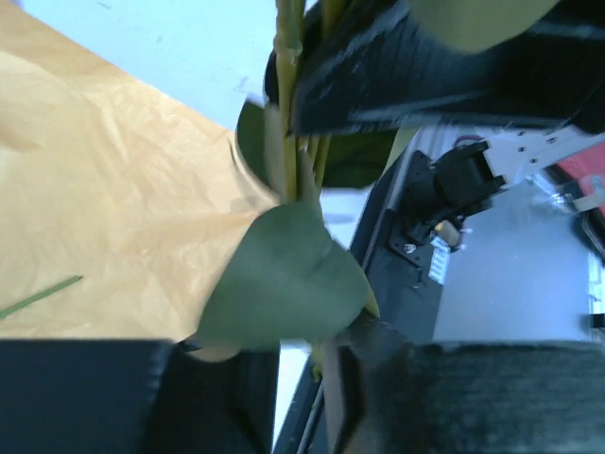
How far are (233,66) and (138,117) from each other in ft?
0.55

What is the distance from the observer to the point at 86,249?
35.4cm

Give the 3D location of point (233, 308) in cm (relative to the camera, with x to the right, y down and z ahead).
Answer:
(-1.5, 1.6, 7.8)

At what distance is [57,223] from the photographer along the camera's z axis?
349 mm

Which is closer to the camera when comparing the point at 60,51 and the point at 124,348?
the point at 124,348

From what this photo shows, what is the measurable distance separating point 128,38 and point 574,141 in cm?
52.5

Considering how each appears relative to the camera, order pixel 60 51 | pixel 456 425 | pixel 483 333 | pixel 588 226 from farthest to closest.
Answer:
1. pixel 588 226
2. pixel 483 333
3. pixel 60 51
4. pixel 456 425

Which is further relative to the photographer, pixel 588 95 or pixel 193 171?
pixel 193 171

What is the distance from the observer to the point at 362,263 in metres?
0.51

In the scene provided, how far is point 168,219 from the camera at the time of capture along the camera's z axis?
397 millimetres

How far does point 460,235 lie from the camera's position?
1.986ft

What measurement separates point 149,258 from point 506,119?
0.35 m

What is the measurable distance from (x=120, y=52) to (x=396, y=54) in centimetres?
46.1

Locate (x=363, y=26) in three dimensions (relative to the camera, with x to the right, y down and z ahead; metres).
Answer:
(0.012, -0.043, 0.077)

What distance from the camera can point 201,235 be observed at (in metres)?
0.41

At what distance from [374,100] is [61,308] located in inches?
13.91

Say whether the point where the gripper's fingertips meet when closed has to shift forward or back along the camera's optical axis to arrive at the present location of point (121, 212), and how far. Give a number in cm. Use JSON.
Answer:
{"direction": "forward", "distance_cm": 22.8}

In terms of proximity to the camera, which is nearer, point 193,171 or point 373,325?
point 373,325

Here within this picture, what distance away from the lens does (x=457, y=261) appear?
1.945 feet

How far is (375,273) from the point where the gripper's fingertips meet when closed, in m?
0.37

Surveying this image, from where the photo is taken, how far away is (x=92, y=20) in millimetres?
432

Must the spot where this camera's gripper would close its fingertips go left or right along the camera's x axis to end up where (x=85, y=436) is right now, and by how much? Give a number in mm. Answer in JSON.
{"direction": "left", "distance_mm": 16}

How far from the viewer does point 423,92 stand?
0.307ft

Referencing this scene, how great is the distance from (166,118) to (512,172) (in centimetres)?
40.7

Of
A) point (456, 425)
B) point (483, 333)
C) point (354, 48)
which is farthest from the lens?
point (483, 333)

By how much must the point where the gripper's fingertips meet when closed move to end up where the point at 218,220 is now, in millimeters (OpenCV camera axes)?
(-96, -31, 271)

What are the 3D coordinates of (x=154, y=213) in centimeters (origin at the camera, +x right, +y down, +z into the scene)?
(-16.0, -2.1, 39.2)
